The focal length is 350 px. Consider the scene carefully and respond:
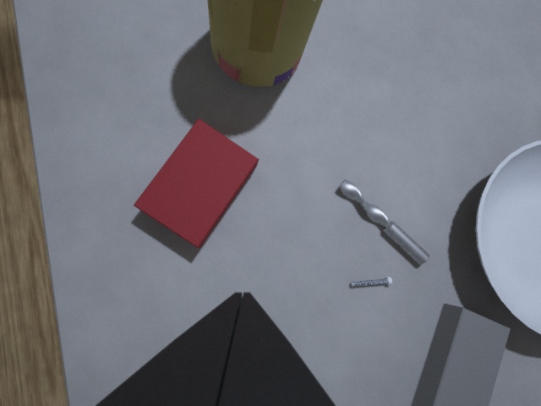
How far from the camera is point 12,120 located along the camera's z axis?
108.8cm

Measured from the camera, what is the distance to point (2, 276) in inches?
40.29

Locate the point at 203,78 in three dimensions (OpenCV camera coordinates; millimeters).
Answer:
(-53, -99, 276)

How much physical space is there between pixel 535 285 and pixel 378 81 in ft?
0.688

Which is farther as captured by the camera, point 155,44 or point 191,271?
point 155,44

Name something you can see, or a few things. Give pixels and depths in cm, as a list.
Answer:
- block (461, 360): 24.5 cm
- box (197, 183): 24.0 cm
- bolt (368, 282): 26.4 cm

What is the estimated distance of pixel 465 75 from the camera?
0.305 meters

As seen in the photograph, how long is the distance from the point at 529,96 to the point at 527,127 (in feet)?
0.098

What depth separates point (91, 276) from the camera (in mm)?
246

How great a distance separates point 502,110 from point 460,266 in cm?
14.3

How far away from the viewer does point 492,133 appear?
0.985 ft

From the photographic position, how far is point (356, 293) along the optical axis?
0.266 meters

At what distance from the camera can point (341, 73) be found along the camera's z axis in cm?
29.1

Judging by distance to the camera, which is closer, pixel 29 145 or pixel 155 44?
pixel 155 44

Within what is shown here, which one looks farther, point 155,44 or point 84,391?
point 155,44

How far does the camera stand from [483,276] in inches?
11.06

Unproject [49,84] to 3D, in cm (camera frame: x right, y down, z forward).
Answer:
(-16.6, -8.9, 26.1)

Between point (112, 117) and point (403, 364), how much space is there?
0.948 ft
